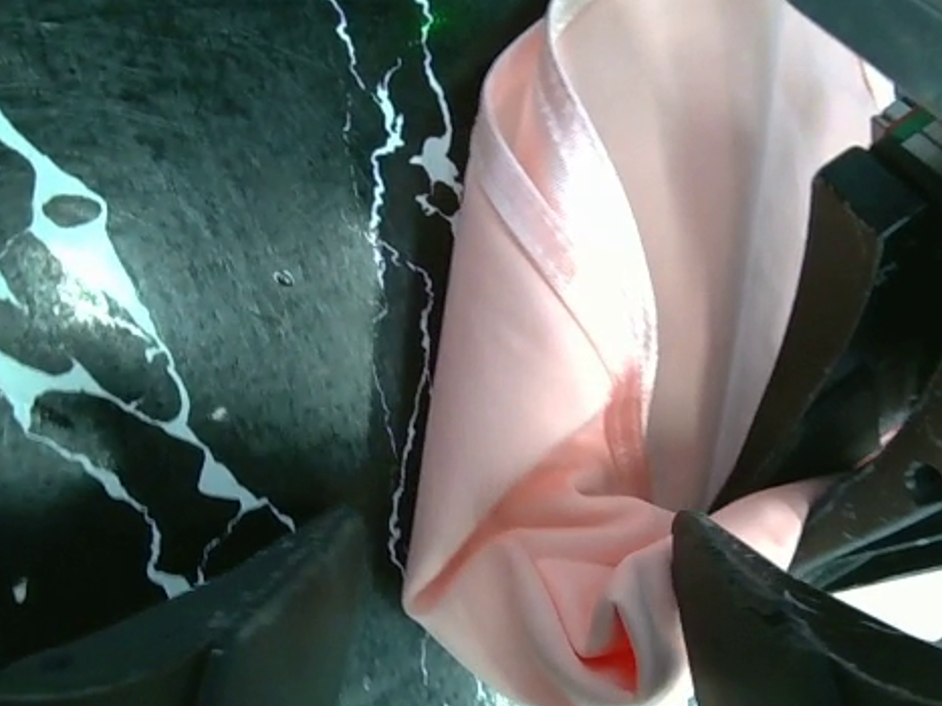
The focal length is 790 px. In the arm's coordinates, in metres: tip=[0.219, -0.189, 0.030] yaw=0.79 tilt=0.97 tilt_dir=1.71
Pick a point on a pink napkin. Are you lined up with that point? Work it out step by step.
Pink napkin: pixel (658, 124)
Where the gripper would land if lowered vertically: (484, 519)
Offset right in the picture ≈ 0.056 m
Offset up in the picture ≈ 0.085 m
Picture right, in the arm's axes = (cos(yaw), sin(yaw)) = (cos(0.79), sin(0.79)) = (0.704, 0.710)
Picture up, in the arm's axes = (-sin(yaw), cos(yaw)) = (-0.710, 0.704)
Move = offset right × picture right + offset up × picture up = 0.056 × (0.704, 0.710) + 0.085 × (-0.710, 0.704) = (-0.021, 0.100) m
New position = tip + move = (0.219, -0.189) + (-0.021, 0.100) = (0.198, -0.089) m
Length of the move = √((-0.021)² + 0.100²) = 0.102 m
Lined up (within 0.02 m)? 0.102 ≥ 0.02, so no
